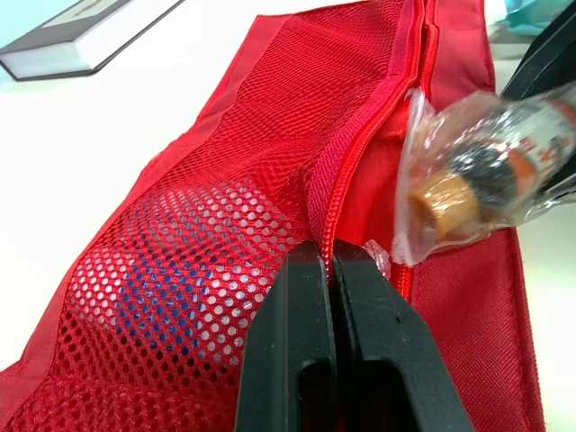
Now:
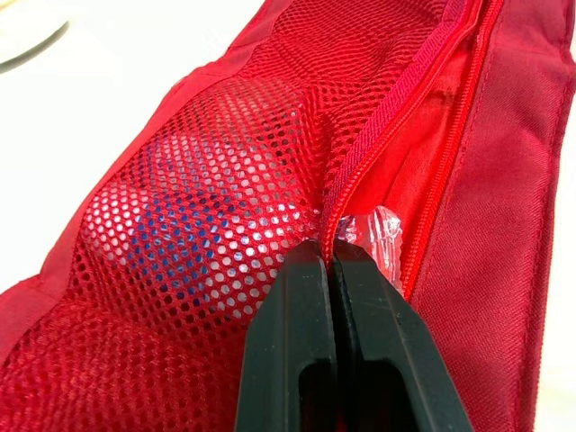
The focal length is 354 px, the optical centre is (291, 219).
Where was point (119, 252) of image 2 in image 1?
moved
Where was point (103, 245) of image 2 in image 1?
moved
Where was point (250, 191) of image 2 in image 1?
moved
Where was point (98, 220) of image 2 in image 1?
moved
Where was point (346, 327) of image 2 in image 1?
on the gripper
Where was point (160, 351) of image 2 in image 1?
moved
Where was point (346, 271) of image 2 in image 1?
on the gripper
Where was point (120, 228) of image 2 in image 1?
moved
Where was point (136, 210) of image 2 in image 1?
moved
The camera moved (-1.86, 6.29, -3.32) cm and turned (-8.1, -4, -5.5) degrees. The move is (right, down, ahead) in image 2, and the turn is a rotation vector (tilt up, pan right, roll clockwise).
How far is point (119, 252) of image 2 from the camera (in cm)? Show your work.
Match in image 1: it moved, so can't triangulate
Depth: about 11.2 cm
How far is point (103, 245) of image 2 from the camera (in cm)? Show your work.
Match in image 1: it moved, so can't triangulate
Depth: about 11.5 cm
